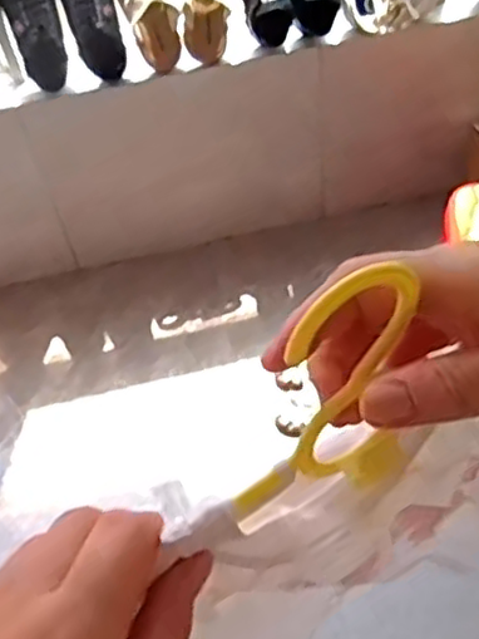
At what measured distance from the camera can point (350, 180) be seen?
5.939 feet

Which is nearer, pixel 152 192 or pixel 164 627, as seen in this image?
pixel 164 627

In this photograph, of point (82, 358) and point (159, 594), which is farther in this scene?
point (82, 358)

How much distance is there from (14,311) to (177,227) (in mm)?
414

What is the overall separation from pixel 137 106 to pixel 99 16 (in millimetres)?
280

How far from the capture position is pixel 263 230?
72.93 inches

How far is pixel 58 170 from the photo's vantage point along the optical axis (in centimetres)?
165.4

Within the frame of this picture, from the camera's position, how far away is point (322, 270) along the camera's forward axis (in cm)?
176.9

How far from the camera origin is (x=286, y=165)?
1767 millimetres

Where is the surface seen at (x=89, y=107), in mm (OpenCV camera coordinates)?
(-309, -440, 1599)

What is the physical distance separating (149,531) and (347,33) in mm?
1421

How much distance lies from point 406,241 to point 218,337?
512mm

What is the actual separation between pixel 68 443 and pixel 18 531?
18.8 centimetres

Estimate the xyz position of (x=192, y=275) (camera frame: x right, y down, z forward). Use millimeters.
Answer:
(-107, -108, 1817)

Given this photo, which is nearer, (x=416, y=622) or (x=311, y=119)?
(x=416, y=622)

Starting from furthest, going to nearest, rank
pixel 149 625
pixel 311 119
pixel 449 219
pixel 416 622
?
pixel 311 119 → pixel 449 219 → pixel 416 622 → pixel 149 625

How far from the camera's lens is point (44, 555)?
0.292 metres

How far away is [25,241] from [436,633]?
111.1cm

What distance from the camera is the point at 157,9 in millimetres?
1417

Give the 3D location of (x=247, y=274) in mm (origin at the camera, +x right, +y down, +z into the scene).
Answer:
(19, -110, 1807)

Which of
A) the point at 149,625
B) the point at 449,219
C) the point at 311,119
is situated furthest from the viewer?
the point at 311,119

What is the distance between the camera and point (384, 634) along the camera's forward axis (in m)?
1.367

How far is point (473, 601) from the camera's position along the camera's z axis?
4.464 ft
